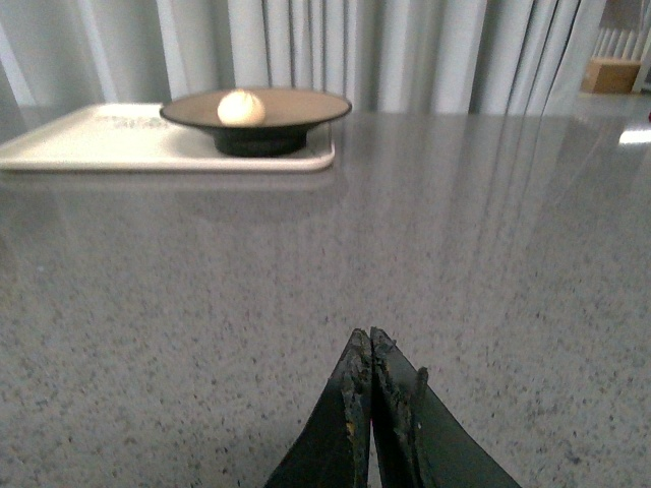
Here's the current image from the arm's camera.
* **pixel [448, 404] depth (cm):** 18.3
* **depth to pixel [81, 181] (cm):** 40.7
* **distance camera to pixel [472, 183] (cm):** 41.1
